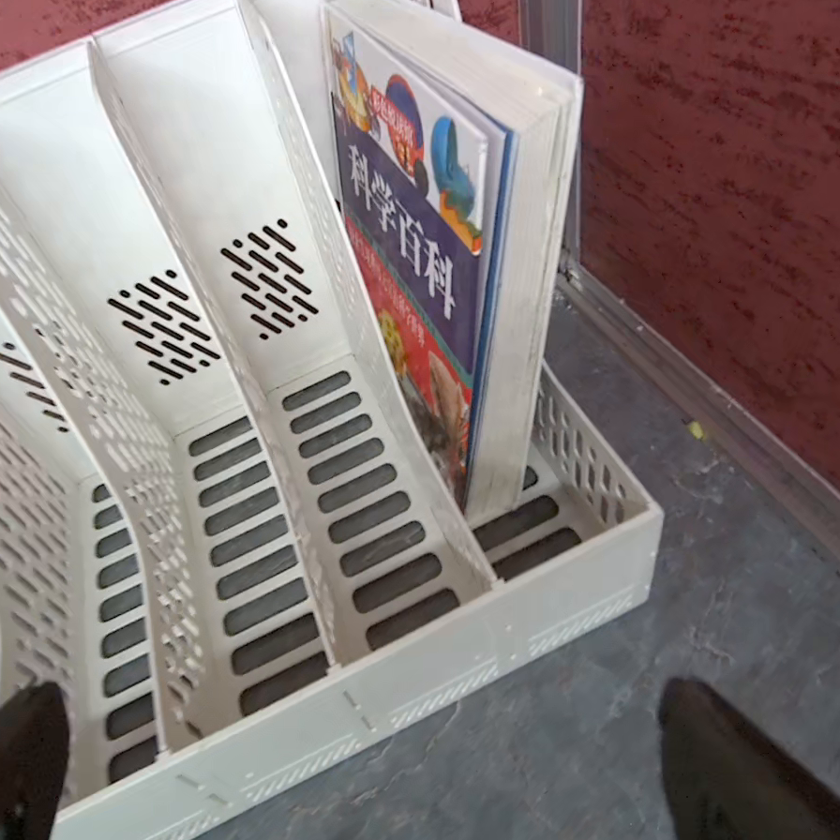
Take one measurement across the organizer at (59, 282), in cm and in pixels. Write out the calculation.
Actual size ≈ 36.8 cm
Opposite edges: (55, 51), (402, 725)
Size in pixels = √((402 − 55)² + (725 − 51)²) = 758 px
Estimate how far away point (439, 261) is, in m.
0.29
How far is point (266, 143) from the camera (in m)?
0.39
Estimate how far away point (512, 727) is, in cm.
32.3
